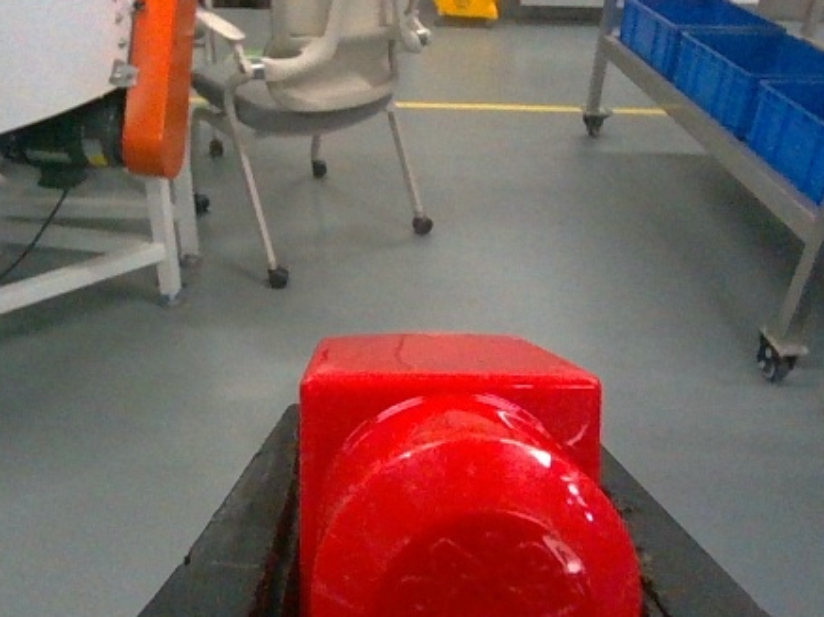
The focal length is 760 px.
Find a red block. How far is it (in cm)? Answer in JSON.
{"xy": [470, 559], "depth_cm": 6.1}
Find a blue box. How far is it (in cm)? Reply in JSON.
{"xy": [655, 21], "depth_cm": 239.7}
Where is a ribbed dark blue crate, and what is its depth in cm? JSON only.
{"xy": [723, 72], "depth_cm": 197.6}
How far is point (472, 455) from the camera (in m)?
0.063
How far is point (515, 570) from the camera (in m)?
0.061
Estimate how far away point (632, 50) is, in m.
2.578
